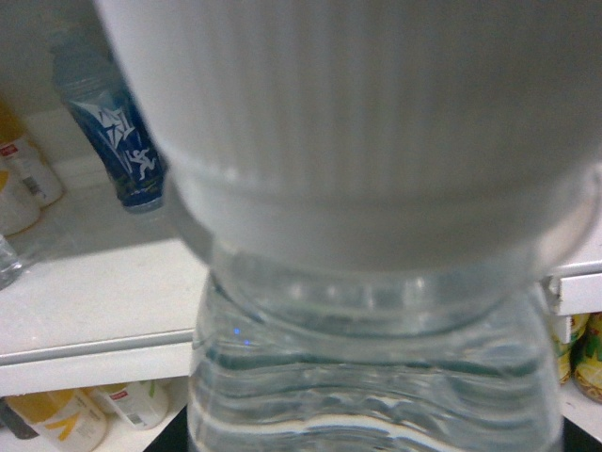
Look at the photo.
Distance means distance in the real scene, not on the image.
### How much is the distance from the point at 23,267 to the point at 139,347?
23.8 centimeters

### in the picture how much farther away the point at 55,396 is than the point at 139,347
18.2 centimeters

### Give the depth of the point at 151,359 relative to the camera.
30.3 centimeters

